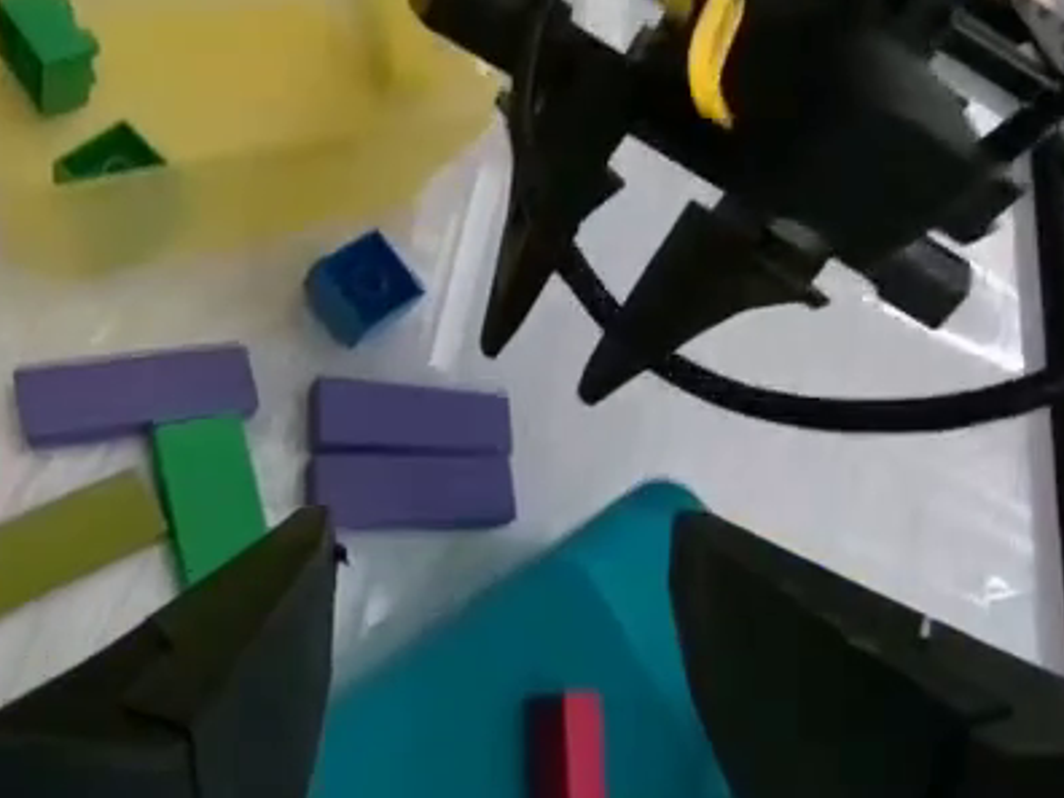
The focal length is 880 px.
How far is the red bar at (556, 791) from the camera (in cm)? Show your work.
Real size ~ 2.5 cm
Endpoints: (530, 792), (605, 790)
Size in pixels = sqrt((605 - 530)**2 + (792 - 790)**2) = 75 px
Distance from the camera = focal length * real size / size in pixels = 880 * 2.5 / 75 = 29.3 cm
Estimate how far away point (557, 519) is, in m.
0.344
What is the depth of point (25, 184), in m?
0.307
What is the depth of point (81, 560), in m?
0.261
